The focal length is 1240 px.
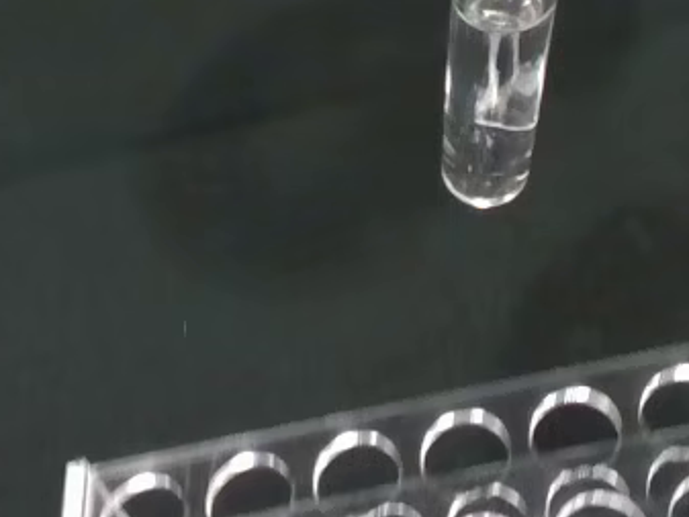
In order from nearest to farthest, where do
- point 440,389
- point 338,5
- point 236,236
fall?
point 440,389 < point 236,236 < point 338,5

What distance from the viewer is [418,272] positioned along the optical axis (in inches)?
15.34

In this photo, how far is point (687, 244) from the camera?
37.4cm

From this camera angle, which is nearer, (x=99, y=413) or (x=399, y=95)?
(x=99, y=413)

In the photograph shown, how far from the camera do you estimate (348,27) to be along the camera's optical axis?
1.532 feet

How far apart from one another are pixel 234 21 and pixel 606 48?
14.6 cm

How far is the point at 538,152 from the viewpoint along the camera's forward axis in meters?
0.409

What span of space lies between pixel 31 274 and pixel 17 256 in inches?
0.44

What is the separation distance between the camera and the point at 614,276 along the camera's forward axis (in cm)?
37.2

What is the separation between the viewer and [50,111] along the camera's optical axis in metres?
0.474

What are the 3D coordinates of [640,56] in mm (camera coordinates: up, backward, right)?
(70, -426, 103)

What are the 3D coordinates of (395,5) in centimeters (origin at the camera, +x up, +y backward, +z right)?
(9.7, -46.9, 1.9)

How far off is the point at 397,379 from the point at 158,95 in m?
0.162

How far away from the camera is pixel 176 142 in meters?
0.449

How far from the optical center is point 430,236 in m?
0.397

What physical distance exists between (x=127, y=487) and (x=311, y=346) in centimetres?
9.9

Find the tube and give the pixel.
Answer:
[510,11]

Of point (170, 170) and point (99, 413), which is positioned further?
point (170, 170)
